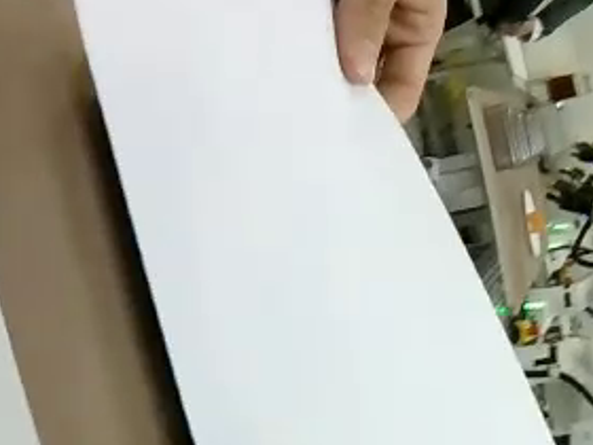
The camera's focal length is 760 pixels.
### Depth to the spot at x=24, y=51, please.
0.435 metres.

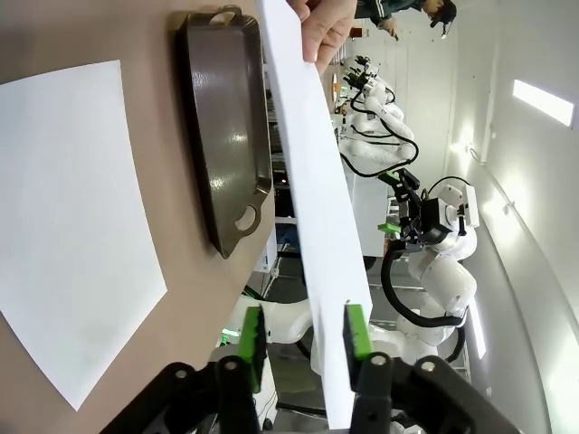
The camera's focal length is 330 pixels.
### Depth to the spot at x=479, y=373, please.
3.027 metres.

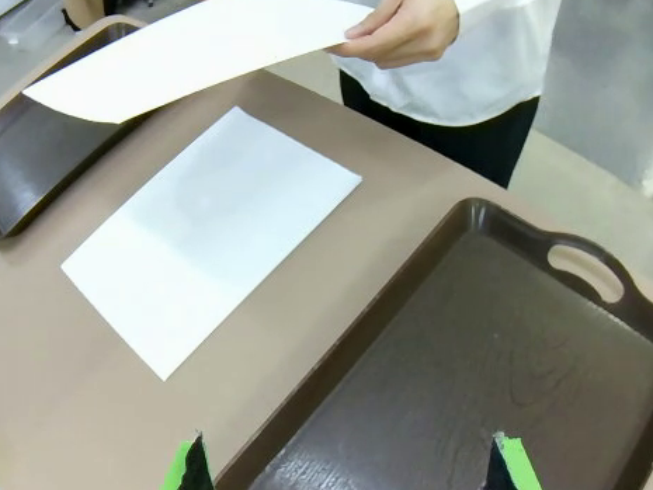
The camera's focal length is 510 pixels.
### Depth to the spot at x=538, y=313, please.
0.418 metres.

